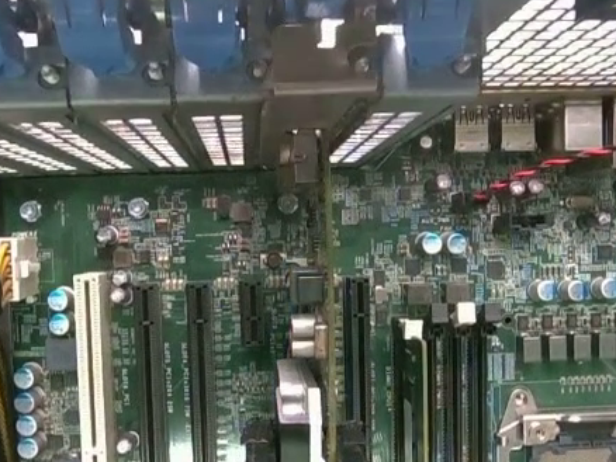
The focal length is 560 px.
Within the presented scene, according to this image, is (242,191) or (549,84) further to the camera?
(242,191)

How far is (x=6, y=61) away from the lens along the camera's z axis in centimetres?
9.8

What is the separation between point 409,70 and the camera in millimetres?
113

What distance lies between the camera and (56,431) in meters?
0.21

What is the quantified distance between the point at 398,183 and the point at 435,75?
111 mm

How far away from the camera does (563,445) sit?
0.23 m

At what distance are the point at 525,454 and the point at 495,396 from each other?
2.7cm

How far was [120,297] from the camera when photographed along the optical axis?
20.0 centimetres

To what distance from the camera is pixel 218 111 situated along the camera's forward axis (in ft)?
0.39

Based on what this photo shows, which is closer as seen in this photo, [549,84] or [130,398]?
[549,84]

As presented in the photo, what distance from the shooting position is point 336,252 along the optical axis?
0.723ft

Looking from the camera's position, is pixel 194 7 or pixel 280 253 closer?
pixel 194 7

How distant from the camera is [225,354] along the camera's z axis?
215mm

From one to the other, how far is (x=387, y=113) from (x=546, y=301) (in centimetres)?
13.8

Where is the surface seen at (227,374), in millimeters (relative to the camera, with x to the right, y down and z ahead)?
(-32, 57, 215)

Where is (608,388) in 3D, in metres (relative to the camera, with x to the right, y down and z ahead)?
(0.123, 0.065, 0.230)

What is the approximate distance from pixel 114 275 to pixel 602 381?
19.9 cm

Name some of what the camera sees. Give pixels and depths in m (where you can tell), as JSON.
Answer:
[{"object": "gpu", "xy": [301, 379]}, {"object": "motherboard", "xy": [528, 238], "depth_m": 0.228}, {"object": "perforated slot covers", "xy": [79, 141], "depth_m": 0.142}]
